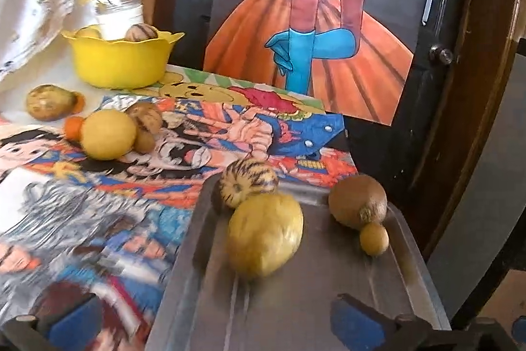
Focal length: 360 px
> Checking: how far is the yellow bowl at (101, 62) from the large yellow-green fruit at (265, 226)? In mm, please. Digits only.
445
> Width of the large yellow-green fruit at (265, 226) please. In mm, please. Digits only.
53
